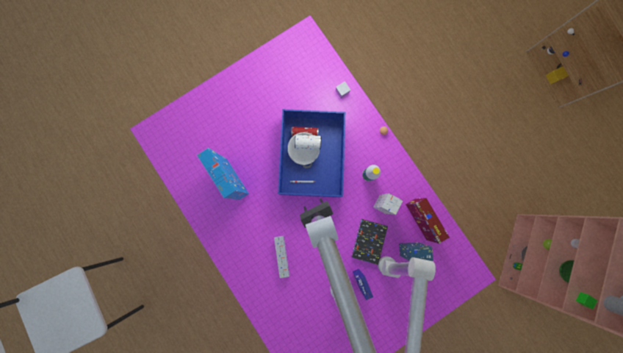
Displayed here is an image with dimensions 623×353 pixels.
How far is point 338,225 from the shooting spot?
158.3 centimetres

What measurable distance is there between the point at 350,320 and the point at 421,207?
0.72 meters

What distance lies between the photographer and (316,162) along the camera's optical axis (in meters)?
1.61

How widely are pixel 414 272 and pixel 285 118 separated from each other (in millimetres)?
950

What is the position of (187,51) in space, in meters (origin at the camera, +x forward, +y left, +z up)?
(2.539, 0.976, 0.981)

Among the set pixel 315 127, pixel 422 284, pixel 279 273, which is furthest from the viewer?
pixel 315 127

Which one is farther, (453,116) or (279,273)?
(453,116)

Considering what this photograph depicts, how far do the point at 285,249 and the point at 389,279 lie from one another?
52.1 cm

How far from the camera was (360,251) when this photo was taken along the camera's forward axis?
1.55 metres

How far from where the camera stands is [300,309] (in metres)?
1.54

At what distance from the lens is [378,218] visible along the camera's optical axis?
1587mm

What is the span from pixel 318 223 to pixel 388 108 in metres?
1.75

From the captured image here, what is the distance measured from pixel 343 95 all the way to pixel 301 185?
0.50 meters

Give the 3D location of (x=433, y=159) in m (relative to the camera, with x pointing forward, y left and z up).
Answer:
(2.467, -0.931, 0.132)

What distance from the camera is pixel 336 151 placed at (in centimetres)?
161.5

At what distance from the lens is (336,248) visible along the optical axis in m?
0.98

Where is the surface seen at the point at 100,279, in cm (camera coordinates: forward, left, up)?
(236.7, 155.1, -75.3)

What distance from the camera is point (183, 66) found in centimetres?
252.7

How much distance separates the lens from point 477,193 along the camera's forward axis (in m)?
2.44

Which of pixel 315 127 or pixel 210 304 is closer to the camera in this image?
pixel 315 127

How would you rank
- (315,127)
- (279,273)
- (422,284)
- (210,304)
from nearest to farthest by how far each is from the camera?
(422,284) < (279,273) < (315,127) < (210,304)

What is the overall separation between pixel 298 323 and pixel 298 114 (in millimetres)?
1002
